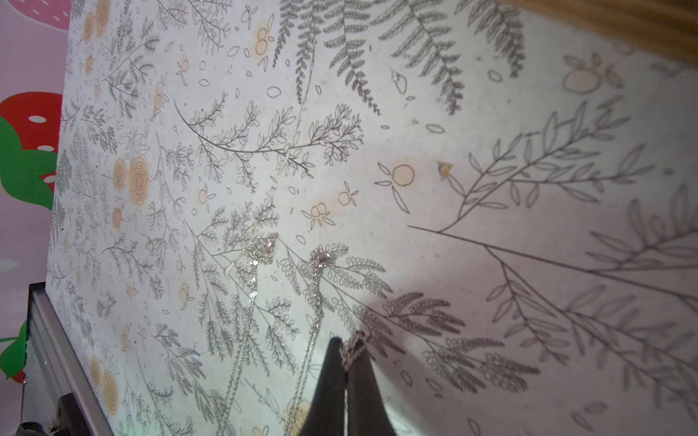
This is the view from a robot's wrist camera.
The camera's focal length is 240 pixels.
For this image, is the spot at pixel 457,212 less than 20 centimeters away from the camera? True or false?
True.
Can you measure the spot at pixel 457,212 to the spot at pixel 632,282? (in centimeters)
4.6 centimeters.
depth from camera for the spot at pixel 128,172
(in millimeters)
223 millimeters.
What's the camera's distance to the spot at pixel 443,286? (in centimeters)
8.9 centimeters.
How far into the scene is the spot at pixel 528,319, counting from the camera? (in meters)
0.077 meters.
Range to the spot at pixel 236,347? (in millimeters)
147 millimeters.
